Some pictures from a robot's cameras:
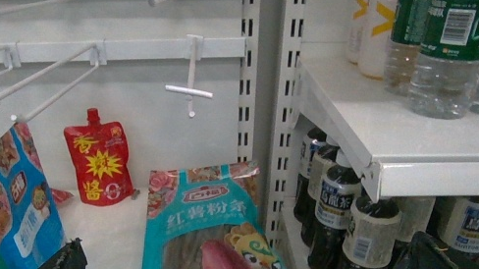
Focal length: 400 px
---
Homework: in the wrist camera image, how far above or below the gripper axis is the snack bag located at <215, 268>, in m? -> 0.290 meters down
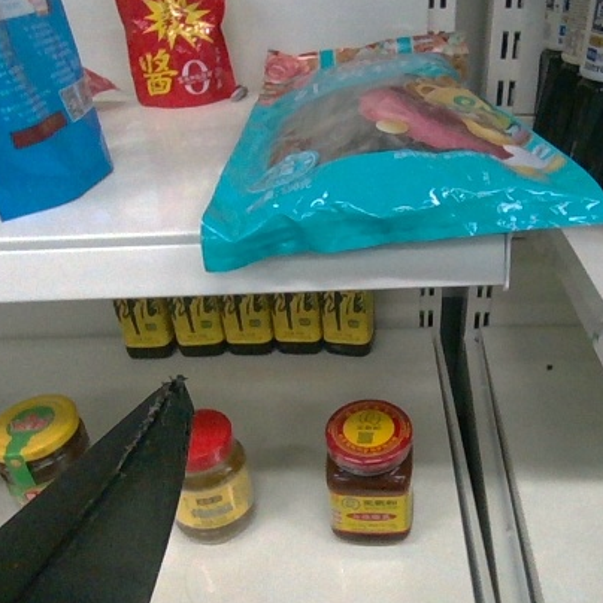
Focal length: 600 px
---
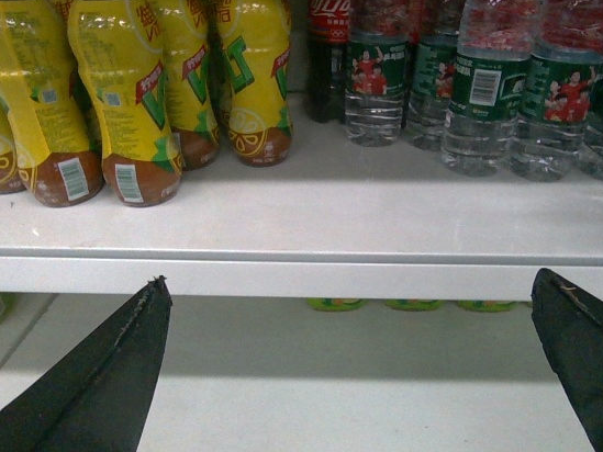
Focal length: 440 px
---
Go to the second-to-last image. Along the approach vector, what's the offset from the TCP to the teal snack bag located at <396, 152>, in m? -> about 0.232 meters
